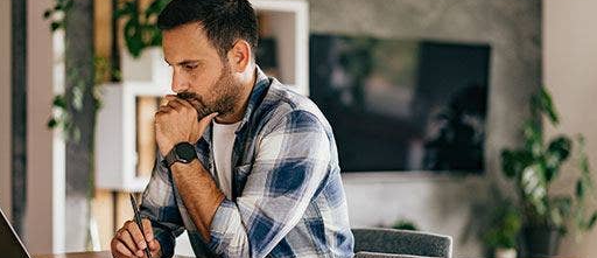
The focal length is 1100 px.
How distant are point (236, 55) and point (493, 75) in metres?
4.43

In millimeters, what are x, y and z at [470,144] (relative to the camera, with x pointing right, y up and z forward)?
(1029, -91, 6616)

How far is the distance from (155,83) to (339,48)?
142 cm

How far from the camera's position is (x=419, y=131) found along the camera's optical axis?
6.36 meters

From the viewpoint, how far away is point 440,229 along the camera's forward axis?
6.55 meters

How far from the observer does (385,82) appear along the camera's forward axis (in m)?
6.18

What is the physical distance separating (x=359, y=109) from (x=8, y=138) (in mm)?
1992

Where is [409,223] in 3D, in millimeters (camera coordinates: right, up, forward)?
(606, -514, 6008)

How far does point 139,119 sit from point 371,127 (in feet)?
5.21

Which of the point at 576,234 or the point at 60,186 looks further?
the point at 576,234

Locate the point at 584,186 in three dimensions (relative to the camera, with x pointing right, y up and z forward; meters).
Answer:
(1.65, -0.33, 6.38)

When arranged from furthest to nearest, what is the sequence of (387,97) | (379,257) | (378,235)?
(387,97) → (378,235) → (379,257)

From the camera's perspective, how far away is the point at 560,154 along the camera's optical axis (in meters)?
6.46

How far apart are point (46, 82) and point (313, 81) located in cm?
157

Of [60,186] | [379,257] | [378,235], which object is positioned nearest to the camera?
[379,257]

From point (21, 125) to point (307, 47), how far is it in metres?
1.60

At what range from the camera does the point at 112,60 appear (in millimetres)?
5015

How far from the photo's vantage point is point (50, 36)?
474 cm

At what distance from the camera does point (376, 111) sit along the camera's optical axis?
6.15 meters

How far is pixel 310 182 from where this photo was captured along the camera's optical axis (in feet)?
7.92

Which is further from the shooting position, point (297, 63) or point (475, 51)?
point (475, 51)

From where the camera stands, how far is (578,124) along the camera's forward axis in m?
6.66
